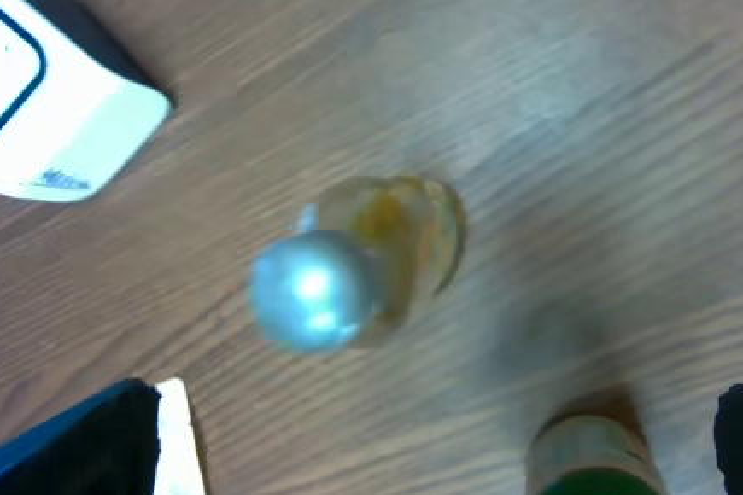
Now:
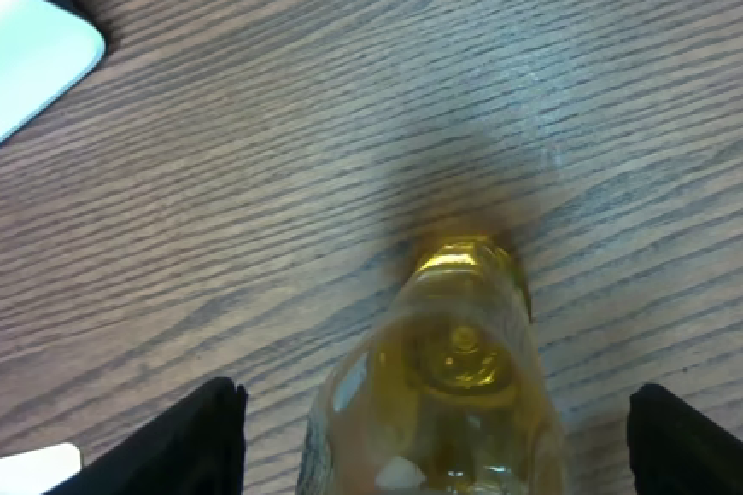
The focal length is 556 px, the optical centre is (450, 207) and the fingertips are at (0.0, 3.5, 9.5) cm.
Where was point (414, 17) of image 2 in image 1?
[364, 55]
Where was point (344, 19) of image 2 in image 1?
[320, 63]
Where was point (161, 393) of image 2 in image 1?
[232, 334]
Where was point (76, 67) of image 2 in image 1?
[153, 123]
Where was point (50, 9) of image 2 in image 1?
[137, 89]
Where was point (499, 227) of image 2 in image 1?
[442, 184]
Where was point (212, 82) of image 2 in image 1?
[241, 118]
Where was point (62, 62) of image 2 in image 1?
[145, 119]
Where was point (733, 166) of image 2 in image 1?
[592, 118]
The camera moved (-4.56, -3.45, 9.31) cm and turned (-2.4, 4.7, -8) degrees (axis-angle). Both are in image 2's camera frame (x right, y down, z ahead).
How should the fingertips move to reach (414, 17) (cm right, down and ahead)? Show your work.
Same point in image 1: (364, 55)
Lens distortion: small
Without the rotation = (364, 55) rotated by (2.4, -4.7, 8) degrees = (340, 13)
Shift in x = 340 − 414 = -74 px
Pixels from centre = 340 − 450 = -110 px
Depth = (focal length × move right − pixels from centre × move ahead) ÷ shift = (556 × (-4.56) − (-110) × 9.31) ÷ (-74) = (-2535.36 − (-1024.1)) ÷ (-74) = -1511.26 ÷ (-74) = 20.4 cm
Right of the camera = (x − centre x) × depth ÷ focal length = (414 − 450) × 20.4 ÷ 556 = -1.3 cm
Down from the camera = (y − centre y) × depth ÷ focal length = (17 − 207) × 20.4 ÷ 556 = -7.0 cm
From the fingertips = (right, down, depth) − fingertips = (-1.3, -7.0, 20.4) − (0.0, 3.5, 9.5) = (-1.3, -10.5, 10.9) cm
Would closing now pinch that exact spot? no
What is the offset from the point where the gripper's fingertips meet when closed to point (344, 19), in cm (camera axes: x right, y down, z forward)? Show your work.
Same point in image 1: (320, 63)
Lens distortion: small
Without the rotation = (320, 63) rotated by (2.4, -4.7, 8) degrees = (293, 14)
Shift in x = 293 − 344 = -51 px
Pixels from centre = 293 − 450 = -157 px
Depth = (focal length × move right − pixels from centre × move ahead) ÷ shift = (556 × (-4.56) − (-157) × 9.31) ÷ (-51) = (-2535.36 − (-1461.67)) ÷ (-51) = -1073.69 ÷ (-51) = 21.1 cm
Right of the camera = (x − centre x) × depth ÷ focal length = (344 − 450) × 21.1 ÷ 556 = -4.0 cm
Down from the camera = (y − centre y) × depth ÷ focal length = (19 − 207) × 21.1 ÷ 556 = -7.1 cm
From the fingertips = (right, down, depth) − fingertips = (-4.0, -7.1, 21.1) − (0.0, 3.5, 9.5) = (-4.0, -10.6, 11.6) cm
Would closing now pinch that exact spot? no
